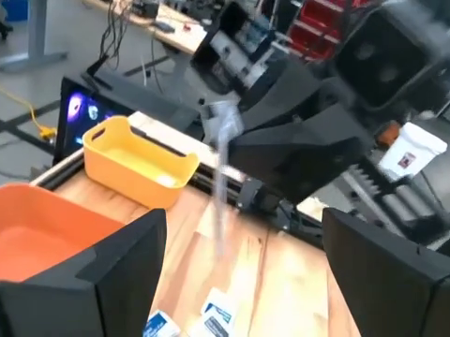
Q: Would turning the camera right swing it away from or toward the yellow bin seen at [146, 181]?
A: Away from
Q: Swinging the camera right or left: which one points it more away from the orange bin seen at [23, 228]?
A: Right
